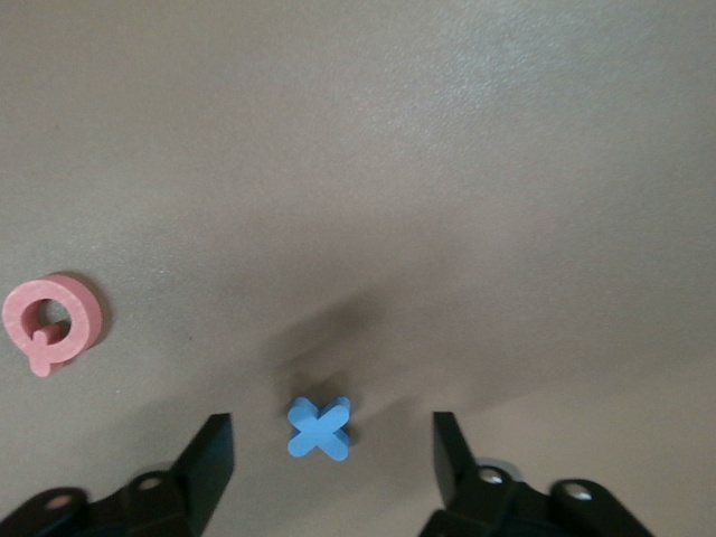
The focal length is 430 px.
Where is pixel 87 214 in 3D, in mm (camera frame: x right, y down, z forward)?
(-102, -21, 161)

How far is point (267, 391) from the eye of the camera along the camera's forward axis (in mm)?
175

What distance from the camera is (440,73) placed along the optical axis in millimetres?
152

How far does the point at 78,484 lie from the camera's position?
183 millimetres

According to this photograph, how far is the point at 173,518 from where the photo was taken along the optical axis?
8.9 centimetres

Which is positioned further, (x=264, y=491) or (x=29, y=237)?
(x=264, y=491)

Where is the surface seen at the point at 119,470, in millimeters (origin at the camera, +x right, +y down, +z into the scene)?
(-102, 85, 182)

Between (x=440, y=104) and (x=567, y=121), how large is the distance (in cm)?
4.7

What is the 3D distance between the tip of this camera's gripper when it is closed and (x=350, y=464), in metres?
0.029

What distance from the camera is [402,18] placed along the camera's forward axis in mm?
148

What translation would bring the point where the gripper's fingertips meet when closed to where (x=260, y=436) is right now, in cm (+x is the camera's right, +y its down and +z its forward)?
(-3.1, 0.9, 1.5)

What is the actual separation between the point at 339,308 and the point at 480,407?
0.071m

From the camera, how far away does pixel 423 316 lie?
0.169 m

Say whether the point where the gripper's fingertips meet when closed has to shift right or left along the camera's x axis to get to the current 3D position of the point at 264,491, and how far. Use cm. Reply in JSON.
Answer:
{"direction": "left", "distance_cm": 3.0}

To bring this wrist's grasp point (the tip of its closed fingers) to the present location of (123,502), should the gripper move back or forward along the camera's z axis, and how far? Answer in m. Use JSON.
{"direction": "back", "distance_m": 0.061}

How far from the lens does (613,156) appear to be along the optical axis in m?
0.157

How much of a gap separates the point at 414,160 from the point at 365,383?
0.291 feet

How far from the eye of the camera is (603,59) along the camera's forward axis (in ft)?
0.496

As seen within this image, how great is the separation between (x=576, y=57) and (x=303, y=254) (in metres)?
0.120

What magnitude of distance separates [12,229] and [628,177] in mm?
231

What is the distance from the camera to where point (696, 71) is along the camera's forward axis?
0.499 ft

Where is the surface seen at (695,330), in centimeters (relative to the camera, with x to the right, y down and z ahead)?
(13.3, 2.4, 17.1)

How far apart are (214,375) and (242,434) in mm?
28

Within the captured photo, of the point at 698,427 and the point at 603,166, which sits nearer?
the point at 603,166
